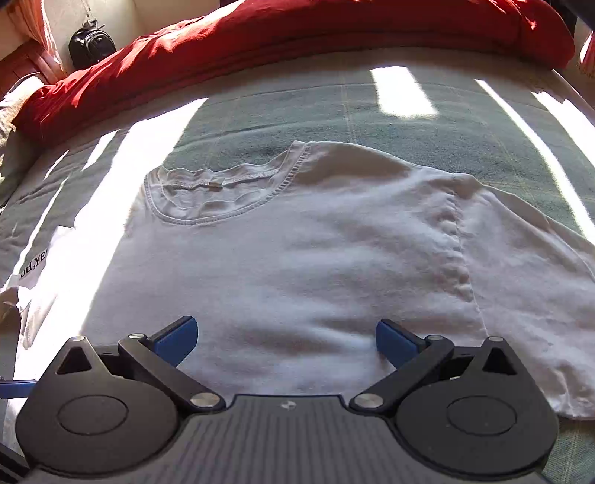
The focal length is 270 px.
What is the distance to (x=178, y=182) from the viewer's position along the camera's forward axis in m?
0.277

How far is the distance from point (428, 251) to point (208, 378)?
0.159 m

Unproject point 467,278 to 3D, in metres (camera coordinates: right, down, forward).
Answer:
(0.110, 0.014, 0.144)

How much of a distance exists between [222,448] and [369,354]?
0.114 m

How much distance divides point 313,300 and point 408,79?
1.134 feet

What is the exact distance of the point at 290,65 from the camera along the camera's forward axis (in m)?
0.414

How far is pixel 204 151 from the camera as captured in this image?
30.4 centimetres

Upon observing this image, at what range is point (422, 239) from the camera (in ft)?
0.546

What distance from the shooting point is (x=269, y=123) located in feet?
1.004

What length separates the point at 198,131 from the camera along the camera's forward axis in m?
0.345

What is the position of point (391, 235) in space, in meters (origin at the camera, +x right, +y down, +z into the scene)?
(0.069, -0.014, 0.175)

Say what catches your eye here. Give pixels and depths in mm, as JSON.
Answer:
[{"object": "red blanket", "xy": [297, 33], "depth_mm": 406}, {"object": "shirt", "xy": [297, 268], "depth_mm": 181}, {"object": "bed", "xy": [372, 111], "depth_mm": 275}]

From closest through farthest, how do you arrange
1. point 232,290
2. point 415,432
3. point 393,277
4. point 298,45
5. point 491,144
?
point 415,432, point 393,277, point 232,290, point 491,144, point 298,45

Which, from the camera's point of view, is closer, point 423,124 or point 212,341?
point 212,341

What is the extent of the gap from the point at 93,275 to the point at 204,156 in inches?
7.13

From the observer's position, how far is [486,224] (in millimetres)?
161

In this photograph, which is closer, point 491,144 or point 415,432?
point 415,432

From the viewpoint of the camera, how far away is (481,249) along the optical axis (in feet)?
0.500
